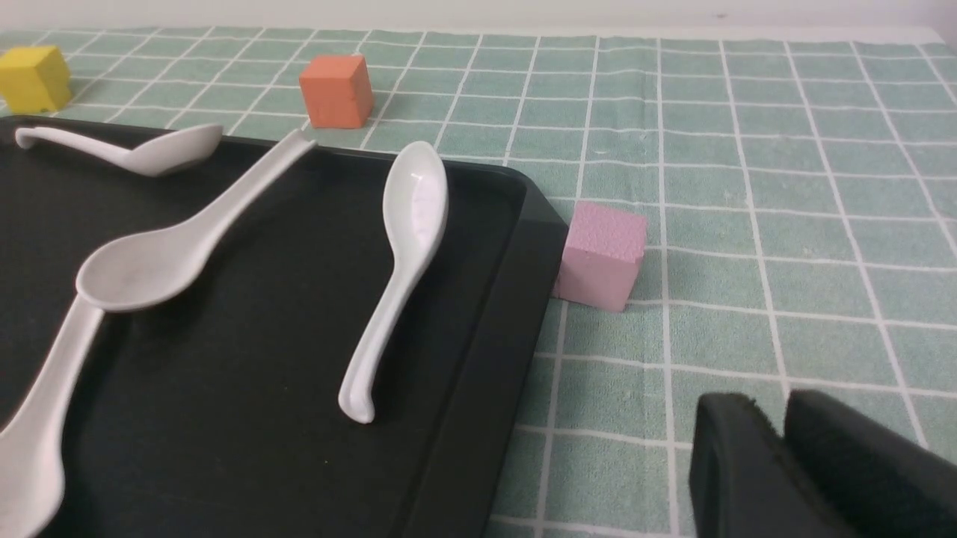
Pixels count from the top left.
Quick check: width of the small pale pink cube?
0.033 m
